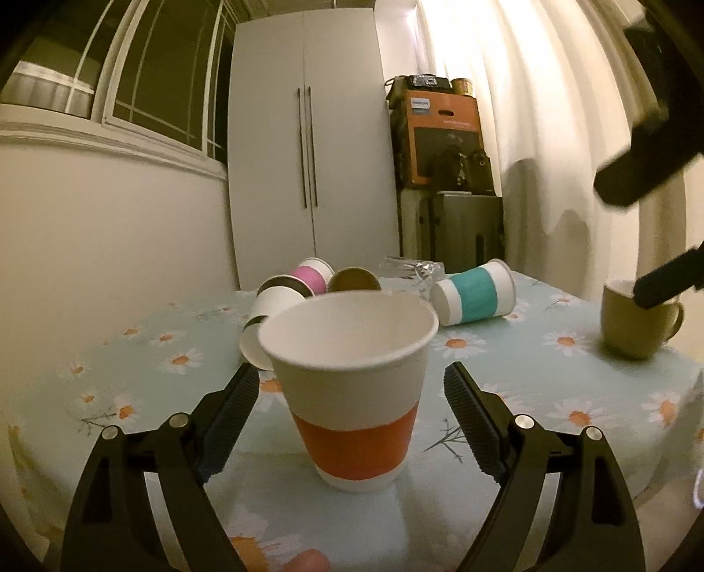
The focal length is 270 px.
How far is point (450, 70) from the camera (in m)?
1.25
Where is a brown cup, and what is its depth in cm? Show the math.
Location: (348, 279)
Opposite edges: (330, 280), (376, 278)
Size in pixels = √((376 - 330)² + (280 - 278)²) = 46 px
Actual size ≈ 5.9 cm
Depth = focal length · actual size / size in pixels = 270 · 5.9 / 46 = 34.6 cm
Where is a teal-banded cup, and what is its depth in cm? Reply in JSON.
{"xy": [480, 292], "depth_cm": 28.5}
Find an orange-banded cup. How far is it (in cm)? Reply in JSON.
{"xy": [343, 400], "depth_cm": 8.5}
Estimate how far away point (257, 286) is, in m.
1.63
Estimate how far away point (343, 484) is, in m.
0.11
